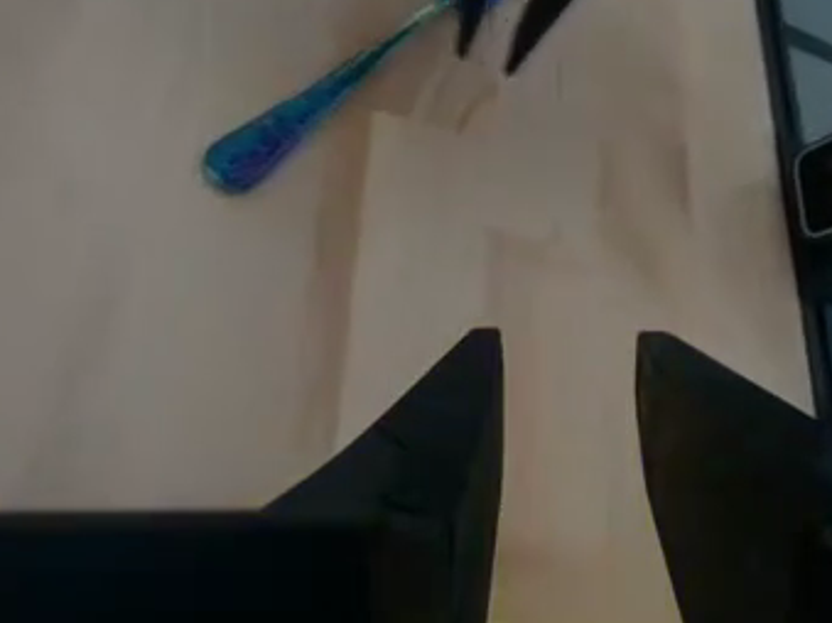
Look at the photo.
I need to center on the iridescent handle seen at (244,158). Shift left or right? Easy: left.
how far forward along the gripper's pointing direction is the iridescent handle seen at (244,158) relative to the finger tips Something like 140 millimetres.
